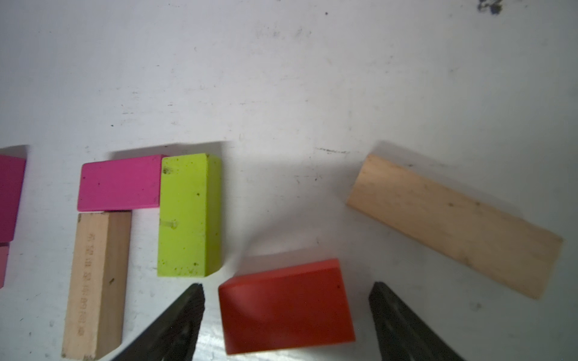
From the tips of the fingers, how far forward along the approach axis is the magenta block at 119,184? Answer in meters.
0.043
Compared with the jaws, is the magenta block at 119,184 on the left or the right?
left
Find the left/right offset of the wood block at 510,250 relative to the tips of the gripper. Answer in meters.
right: 0.086
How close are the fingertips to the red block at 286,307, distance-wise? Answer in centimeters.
0.5
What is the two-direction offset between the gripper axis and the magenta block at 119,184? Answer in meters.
left: 0.101; up: 0.031
